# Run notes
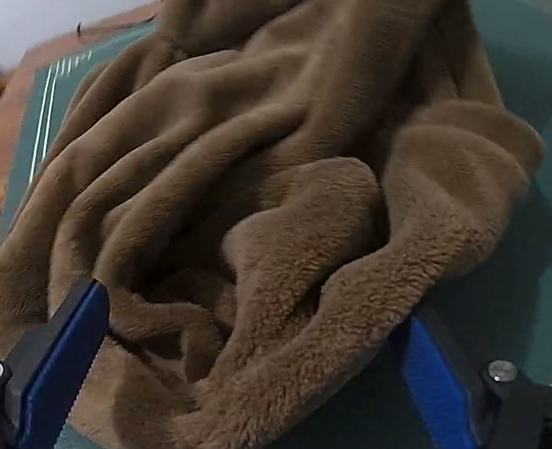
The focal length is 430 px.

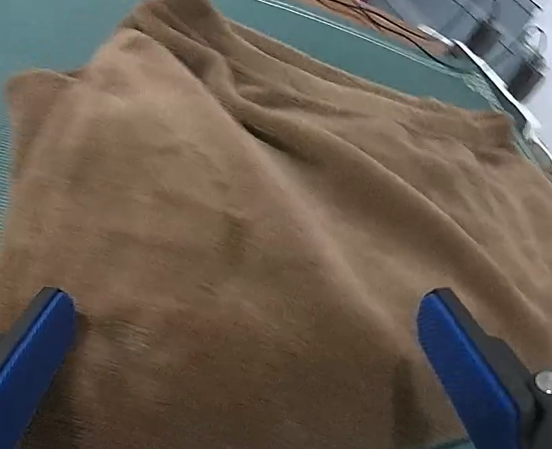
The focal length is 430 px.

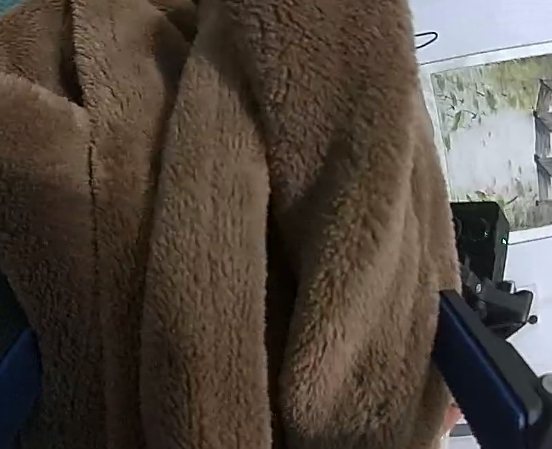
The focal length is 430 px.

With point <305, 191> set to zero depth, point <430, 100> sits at 145.7 centimetres.
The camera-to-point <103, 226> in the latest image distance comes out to 9.1 centimetres.
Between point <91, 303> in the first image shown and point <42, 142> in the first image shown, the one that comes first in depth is point <91, 303> in the first image shown.
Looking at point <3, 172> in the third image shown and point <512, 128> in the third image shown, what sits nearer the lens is point <3, 172> in the third image shown.
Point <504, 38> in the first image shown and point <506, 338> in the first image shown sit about 39.7 centimetres from each other.
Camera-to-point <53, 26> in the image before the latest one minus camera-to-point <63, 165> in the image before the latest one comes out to 12.4 centimetres.
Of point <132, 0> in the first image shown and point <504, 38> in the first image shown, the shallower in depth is point <504, 38> in the first image shown.
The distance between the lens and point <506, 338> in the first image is 19.2 centimetres.
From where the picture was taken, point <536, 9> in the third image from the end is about 49.4 centimetres away.
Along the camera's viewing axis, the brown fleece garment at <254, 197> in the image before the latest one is 16.3 centimetres out.
